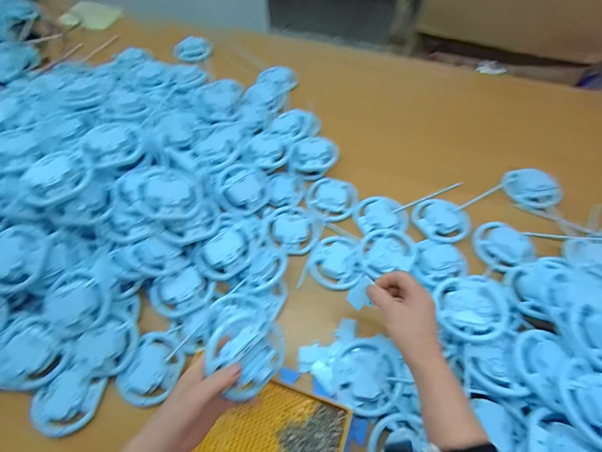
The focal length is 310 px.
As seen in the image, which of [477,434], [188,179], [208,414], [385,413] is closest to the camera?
[477,434]

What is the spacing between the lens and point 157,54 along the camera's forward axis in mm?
1174

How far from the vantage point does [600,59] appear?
3.549 ft

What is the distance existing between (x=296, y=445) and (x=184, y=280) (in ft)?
0.998

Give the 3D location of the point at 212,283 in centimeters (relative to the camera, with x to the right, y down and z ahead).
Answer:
(-15.5, 10.1, 53.4)

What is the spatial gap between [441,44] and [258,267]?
4.140ft

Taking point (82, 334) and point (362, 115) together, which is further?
point (362, 115)

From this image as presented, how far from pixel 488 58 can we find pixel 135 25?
1.370m

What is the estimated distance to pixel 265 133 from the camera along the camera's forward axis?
743 mm

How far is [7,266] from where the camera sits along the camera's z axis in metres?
0.475

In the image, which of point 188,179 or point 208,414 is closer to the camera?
point 208,414

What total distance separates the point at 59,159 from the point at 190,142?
0.734 ft

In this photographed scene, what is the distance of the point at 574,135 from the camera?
0.818 meters

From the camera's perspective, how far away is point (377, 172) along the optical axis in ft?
2.753

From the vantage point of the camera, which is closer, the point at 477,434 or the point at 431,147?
the point at 477,434

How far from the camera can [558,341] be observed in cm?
42.9

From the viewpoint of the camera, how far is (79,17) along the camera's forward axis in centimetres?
115.7

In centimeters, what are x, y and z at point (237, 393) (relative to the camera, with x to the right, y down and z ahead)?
(-8.1, 21.2, 38.8)

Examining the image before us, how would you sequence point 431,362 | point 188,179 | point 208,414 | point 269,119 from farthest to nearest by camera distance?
point 269,119
point 188,179
point 208,414
point 431,362

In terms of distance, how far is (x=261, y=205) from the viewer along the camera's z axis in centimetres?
61.8

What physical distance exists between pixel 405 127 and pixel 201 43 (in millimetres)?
676

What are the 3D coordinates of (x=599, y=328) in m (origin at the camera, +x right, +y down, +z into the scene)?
(0.398, 0.137, 0.409)

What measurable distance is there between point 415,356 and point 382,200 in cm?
36.2
